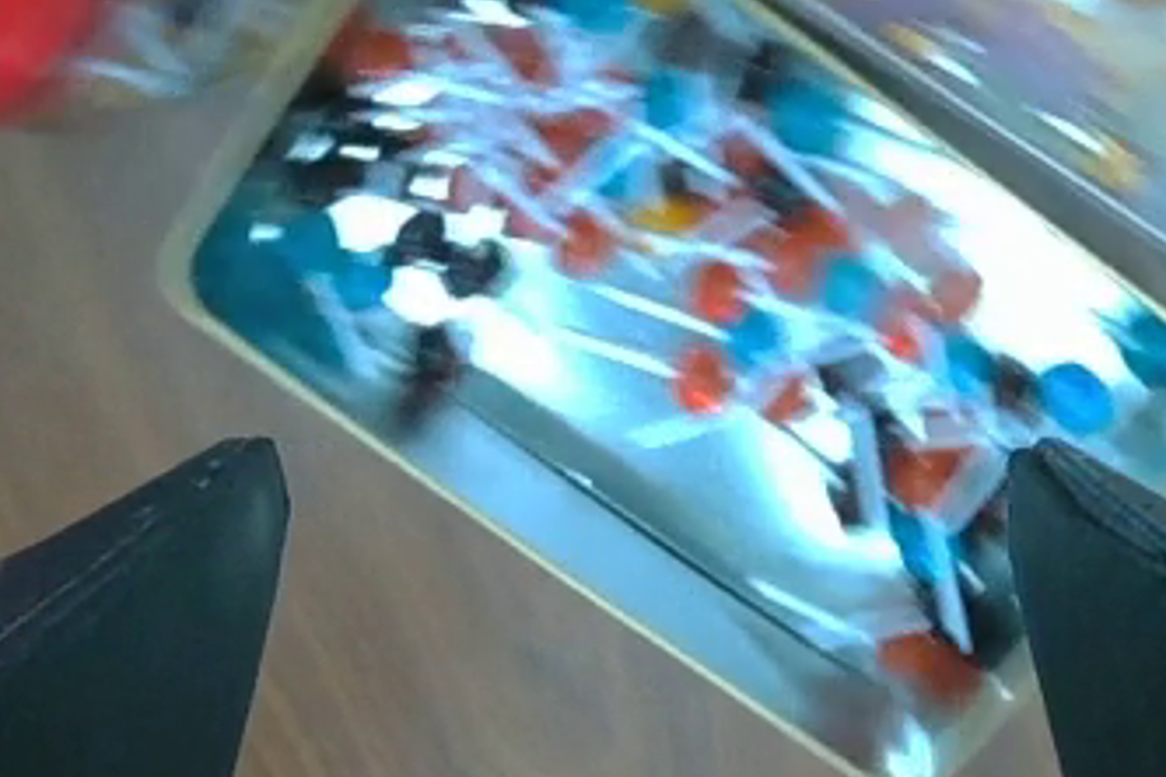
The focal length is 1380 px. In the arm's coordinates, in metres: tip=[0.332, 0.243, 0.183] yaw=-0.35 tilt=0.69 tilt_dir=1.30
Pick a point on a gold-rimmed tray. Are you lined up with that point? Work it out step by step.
Gold-rimmed tray: at (695, 281)
Where the gripper would land if lowered straight down: (691, 246)
Offset right in the picture ≈ 0.001 m
Offset up in the picture ≈ -0.008 m
Picture right, in the arm's axes = (cos(yaw), sin(yaw)) = (cos(-0.35), sin(-0.35)) = (0.939, -0.343)
Picture up, in the arm's axes = (-sin(yaw), cos(yaw)) = (0.343, 0.939)
Move = offset right · picture right + offset up · picture up = 0.001 · (0.939, -0.343) + (-0.008) · (0.343, 0.939) = (-0.002, -0.008) m
Target = tip + move = (0.332, 0.243) + (-0.002, -0.008) = (0.330, 0.235) m
Distance to move = √((-0.002)² + (-0.008)²) = 0.008 m
Lined up (within 0.02 m)? 0.008 < 0.02, so yes
